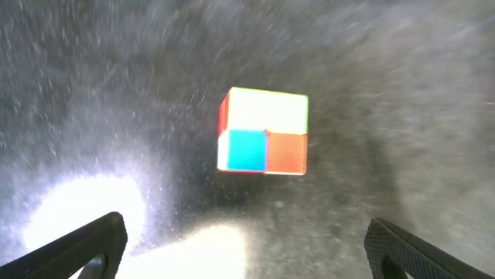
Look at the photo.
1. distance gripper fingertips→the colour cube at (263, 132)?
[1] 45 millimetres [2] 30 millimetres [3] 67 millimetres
3
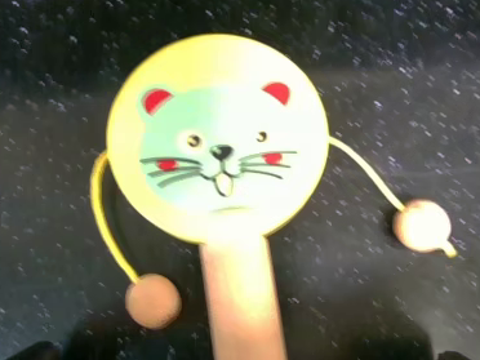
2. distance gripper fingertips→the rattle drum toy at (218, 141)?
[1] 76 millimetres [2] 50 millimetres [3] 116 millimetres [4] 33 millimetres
2
